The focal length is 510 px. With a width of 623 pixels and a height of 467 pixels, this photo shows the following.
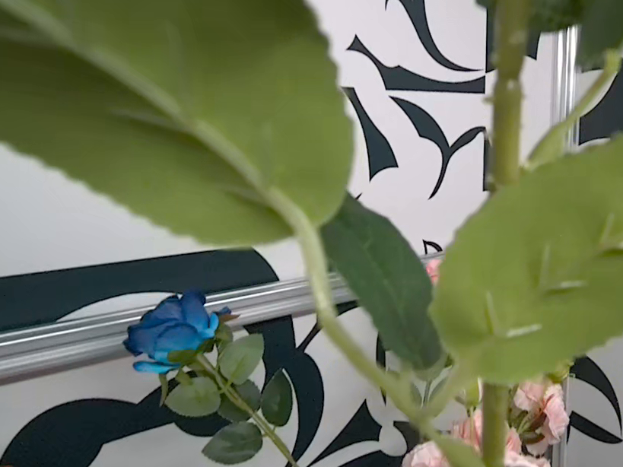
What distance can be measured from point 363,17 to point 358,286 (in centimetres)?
59.1

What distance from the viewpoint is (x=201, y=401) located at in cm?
46.3

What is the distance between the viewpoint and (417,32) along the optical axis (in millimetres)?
656

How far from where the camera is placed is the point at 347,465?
0.725 m

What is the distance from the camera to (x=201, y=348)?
18.23 inches

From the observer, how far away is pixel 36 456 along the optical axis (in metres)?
0.597

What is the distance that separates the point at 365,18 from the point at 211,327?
38.3 cm

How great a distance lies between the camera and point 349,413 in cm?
71.6

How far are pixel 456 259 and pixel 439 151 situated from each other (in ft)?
2.134

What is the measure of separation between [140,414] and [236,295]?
0.142 m

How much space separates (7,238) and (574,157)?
1.856 feet

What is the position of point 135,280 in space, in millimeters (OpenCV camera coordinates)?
(-159, 41, 597)

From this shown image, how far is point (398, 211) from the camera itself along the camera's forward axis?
0.690 m

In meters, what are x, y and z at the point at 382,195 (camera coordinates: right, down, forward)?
(0.095, -0.047, 0.677)

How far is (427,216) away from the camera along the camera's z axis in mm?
707

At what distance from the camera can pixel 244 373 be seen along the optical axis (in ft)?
1.536

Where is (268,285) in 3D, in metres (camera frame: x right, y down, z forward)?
(-0.039, 0.054, 0.638)
